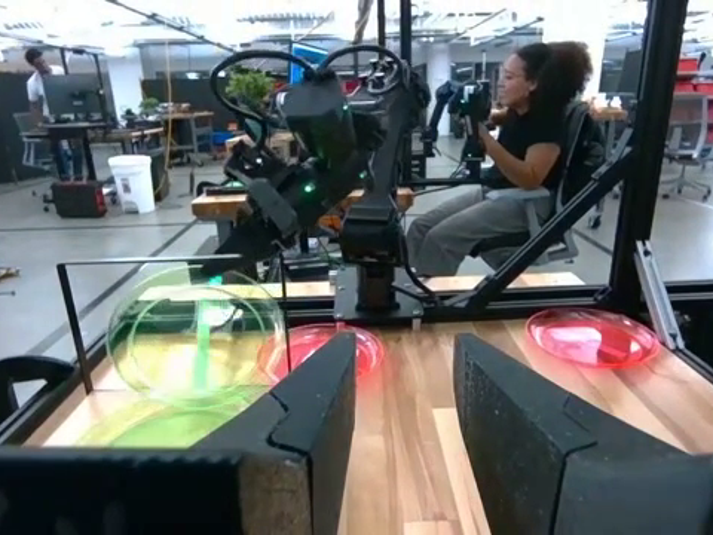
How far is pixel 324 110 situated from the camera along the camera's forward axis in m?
0.455

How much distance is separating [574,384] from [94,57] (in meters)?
5.679

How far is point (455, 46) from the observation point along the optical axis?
460.8cm

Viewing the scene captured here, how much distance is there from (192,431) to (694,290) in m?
0.734

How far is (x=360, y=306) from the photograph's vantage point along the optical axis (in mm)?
702

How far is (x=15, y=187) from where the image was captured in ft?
18.565

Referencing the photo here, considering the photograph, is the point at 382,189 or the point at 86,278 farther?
the point at 86,278

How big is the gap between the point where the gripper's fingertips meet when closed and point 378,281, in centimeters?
57.7

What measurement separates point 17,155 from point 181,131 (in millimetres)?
1881

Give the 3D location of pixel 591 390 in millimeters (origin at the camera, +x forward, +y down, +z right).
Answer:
(525, 136, 262)

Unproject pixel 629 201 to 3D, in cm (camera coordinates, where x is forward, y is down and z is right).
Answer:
(64.8, -9.1, 37.4)

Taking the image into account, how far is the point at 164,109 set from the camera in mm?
5060

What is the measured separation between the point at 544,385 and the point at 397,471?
0.386m

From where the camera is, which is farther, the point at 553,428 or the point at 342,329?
the point at 342,329

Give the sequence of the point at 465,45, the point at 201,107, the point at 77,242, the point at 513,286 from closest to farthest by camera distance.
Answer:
1. the point at 513,286
2. the point at 77,242
3. the point at 465,45
4. the point at 201,107

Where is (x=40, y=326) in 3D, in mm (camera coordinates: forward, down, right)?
(2660, 323, -1738)

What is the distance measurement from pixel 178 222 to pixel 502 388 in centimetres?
467.6

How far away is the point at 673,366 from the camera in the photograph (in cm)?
56.6

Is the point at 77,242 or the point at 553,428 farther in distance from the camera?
the point at 77,242

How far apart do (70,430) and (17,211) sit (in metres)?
5.666

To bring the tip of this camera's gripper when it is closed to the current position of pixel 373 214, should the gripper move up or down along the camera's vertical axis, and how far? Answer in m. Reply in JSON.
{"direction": "up", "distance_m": 0.092}

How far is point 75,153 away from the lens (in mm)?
5087

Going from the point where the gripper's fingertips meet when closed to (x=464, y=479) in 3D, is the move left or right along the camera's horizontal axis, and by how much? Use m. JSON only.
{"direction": "right", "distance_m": 0.081}

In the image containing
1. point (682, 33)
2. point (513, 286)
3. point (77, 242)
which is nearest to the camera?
point (682, 33)

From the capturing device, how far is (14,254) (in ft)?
12.233

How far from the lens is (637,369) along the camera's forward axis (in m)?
0.562

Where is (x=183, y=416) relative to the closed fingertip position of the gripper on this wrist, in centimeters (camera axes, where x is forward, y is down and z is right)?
(30.6, 10.9, -16.1)
